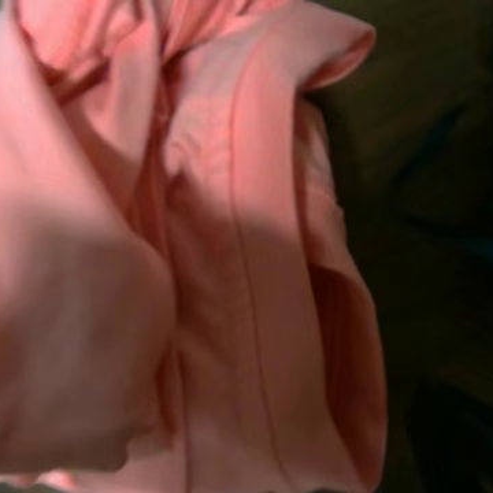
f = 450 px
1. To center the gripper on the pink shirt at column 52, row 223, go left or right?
Left!
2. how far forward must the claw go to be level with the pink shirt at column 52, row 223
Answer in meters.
0.010 meters.
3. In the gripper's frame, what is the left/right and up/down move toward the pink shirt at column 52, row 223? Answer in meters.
Left by 0.027 meters, up by 0.038 meters.
